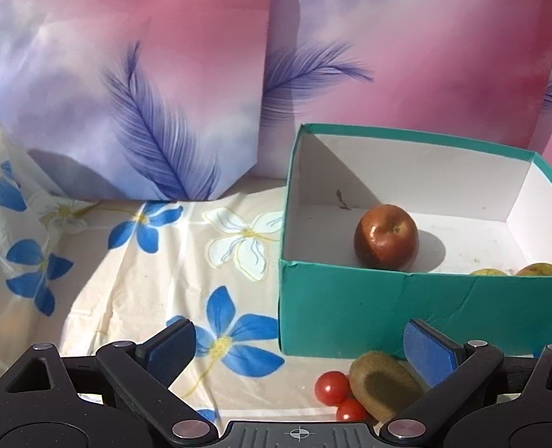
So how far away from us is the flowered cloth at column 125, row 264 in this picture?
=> 14.3 inches
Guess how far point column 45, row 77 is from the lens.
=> 13.4 inches
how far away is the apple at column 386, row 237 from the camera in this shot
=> 12.7 inches
